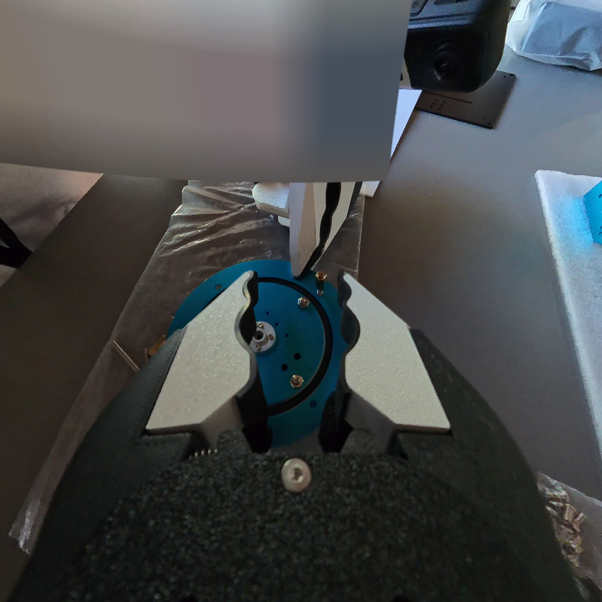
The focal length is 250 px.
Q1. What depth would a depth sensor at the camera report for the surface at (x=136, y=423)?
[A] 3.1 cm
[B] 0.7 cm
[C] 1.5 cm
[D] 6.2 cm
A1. [D]

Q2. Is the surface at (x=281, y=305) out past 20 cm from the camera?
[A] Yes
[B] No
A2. [B]

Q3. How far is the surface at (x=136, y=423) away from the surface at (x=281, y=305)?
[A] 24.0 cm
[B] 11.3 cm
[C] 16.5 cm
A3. [B]

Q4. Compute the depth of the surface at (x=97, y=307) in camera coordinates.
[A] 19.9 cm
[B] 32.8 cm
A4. [A]

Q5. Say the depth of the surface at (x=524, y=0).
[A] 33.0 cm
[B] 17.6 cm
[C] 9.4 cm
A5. [A]

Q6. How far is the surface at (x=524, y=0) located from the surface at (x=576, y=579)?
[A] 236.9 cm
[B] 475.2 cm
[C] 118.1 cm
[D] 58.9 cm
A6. [D]

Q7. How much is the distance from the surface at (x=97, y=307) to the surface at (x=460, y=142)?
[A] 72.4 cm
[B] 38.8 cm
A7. [B]

